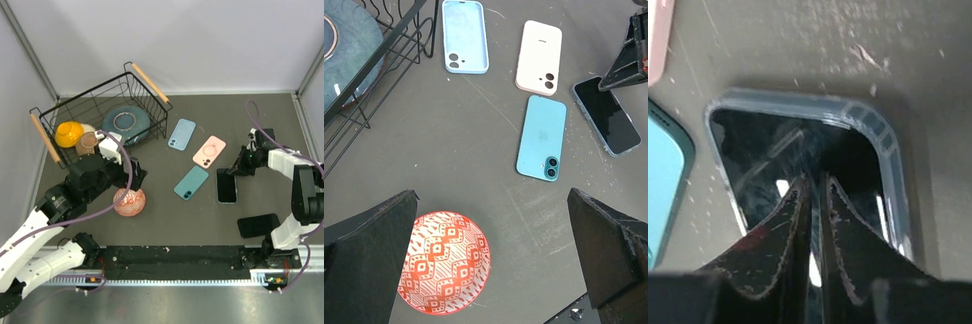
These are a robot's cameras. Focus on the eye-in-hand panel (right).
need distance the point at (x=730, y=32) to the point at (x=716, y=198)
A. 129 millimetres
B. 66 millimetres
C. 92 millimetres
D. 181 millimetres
C
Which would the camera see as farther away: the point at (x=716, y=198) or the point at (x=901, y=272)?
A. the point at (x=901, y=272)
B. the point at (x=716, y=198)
B
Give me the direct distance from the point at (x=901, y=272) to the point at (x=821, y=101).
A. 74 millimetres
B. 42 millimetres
A
